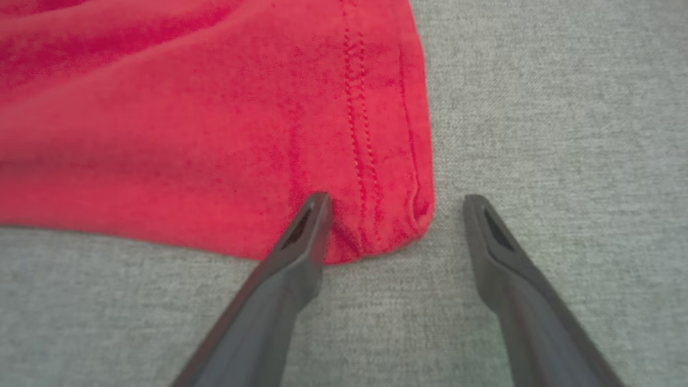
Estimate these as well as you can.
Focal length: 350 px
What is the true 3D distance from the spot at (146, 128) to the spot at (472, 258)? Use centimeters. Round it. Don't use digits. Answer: ten centimetres
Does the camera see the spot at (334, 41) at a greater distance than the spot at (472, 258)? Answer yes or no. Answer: yes
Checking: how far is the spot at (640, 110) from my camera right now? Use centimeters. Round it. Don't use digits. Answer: ten centimetres
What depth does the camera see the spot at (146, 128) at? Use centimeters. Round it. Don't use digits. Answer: eleven centimetres
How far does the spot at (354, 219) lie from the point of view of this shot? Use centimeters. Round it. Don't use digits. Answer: ten centimetres
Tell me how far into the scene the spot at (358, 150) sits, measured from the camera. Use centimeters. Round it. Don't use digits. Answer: ten centimetres
